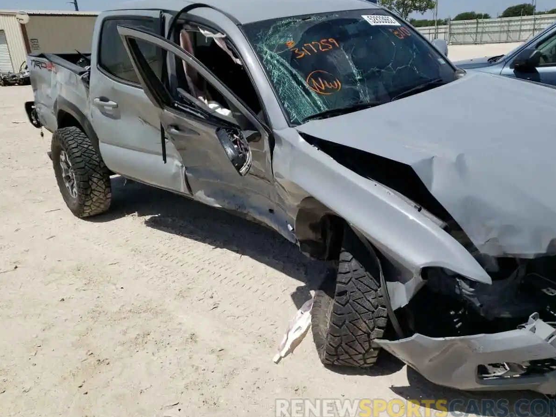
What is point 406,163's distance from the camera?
2.13 m

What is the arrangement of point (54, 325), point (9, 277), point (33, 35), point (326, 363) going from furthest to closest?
point (33, 35)
point (9, 277)
point (54, 325)
point (326, 363)

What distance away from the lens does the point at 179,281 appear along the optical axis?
3.69 meters

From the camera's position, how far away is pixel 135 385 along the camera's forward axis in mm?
2722

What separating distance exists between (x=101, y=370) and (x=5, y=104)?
14.6 m

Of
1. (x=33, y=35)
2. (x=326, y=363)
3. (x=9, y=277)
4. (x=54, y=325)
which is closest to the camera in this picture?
(x=326, y=363)

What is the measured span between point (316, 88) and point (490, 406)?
1922mm

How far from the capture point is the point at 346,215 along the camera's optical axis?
2227 millimetres

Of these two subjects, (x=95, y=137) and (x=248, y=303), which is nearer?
(x=248, y=303)

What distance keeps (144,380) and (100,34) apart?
312cm

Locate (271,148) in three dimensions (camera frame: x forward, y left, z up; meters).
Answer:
(2.78, 0.03, 0.34)

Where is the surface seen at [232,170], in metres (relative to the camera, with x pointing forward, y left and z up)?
(3.28, 0.30, 0.25)

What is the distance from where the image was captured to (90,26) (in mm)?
26029

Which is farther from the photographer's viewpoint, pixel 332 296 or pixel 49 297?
pixel 49 297

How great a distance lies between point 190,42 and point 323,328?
2203 mm

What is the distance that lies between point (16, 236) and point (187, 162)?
2.21 metres

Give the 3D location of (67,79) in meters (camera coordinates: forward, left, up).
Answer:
(4.82, 2.04, 1.25)

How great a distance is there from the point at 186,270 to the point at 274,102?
1.64m

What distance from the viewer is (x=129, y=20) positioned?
405cm

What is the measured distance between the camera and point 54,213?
17.1 ft

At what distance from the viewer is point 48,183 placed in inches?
245

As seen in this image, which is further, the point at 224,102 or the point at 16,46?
the point at 16,46

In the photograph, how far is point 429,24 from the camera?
197ft
